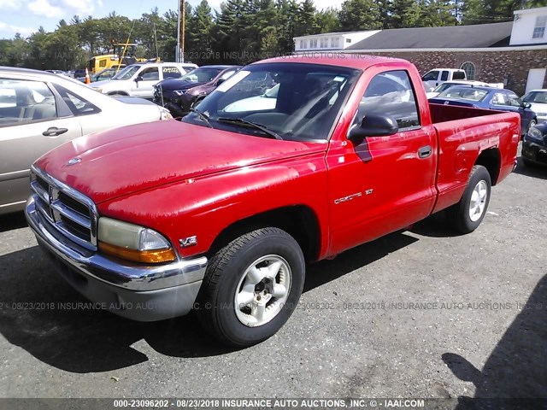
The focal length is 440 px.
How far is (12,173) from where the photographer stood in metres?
4.44

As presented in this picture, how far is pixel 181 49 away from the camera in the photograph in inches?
1073

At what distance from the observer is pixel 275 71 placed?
12.7 ft

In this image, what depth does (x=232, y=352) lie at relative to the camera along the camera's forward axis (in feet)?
9.71

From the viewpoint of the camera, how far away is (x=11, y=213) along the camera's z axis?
477cm

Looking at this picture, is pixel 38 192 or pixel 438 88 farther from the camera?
pixel 438 88

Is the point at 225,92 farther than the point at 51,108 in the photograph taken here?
No

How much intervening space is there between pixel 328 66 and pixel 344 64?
0.45 ft

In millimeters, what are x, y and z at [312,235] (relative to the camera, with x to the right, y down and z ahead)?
(283, 221, 3211)

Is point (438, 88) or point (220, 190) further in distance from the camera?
point (438, 88)

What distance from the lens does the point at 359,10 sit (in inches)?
2469

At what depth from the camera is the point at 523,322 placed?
3463 millimetres

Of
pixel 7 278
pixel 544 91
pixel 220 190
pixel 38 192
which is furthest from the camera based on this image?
pixel 544 91

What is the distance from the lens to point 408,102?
3.93 metres

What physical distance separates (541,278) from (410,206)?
153 centimetres

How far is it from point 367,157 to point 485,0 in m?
70.4

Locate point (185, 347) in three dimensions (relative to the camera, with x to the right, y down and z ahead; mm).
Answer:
(-599, 963, 2990)

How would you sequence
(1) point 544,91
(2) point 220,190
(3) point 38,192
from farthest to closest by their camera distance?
(1) point 544,91 → (3) point 38,192 → (2) point 220,190

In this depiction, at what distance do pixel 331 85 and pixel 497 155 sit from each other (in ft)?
9.31

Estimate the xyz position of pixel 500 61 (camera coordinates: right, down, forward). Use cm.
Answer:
(1584, -1005, 3083)

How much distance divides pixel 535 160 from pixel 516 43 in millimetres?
26618

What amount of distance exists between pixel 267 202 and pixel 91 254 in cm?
109

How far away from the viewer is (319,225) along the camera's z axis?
3141 mm
